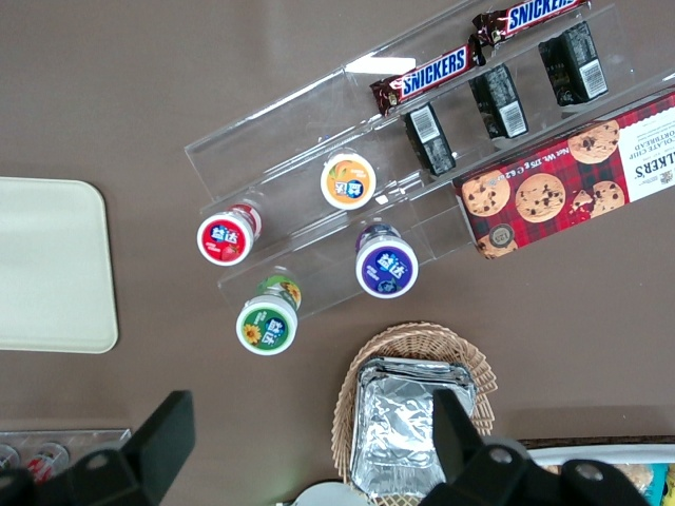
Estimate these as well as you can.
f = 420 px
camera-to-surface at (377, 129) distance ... 0.49 m
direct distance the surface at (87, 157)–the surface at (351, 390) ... 0.49 m
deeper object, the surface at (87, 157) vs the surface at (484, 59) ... the surface at (87, 157)
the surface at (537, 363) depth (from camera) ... 0.64 m
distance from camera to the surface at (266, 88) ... 0.54 m
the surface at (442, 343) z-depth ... 0.60 m
